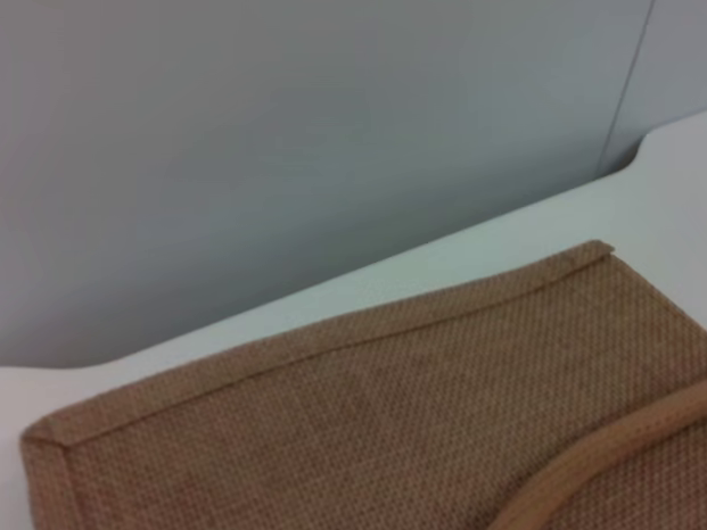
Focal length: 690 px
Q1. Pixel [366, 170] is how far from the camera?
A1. About 34.1 centimetres

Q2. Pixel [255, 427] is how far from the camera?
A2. About 27.6 centimetres

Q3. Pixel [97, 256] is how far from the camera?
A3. About 29.5 centimetres

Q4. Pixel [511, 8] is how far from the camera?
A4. About 32.4 centimetres

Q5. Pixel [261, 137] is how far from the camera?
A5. About 29.8 centimetres

